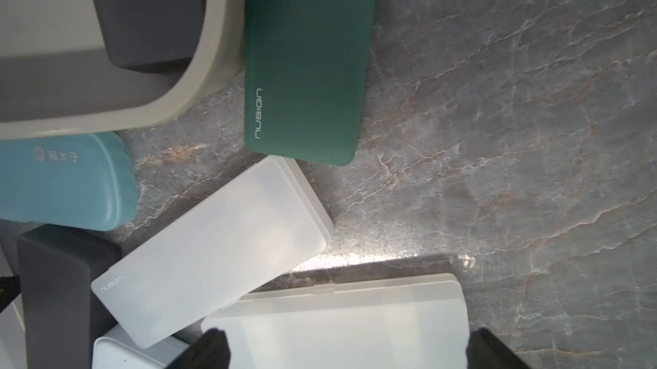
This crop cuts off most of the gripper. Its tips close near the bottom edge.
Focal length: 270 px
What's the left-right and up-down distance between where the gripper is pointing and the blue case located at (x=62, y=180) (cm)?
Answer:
21.0cm to the left; 0.7cm up
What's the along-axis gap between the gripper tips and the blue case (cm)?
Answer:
11.9cm
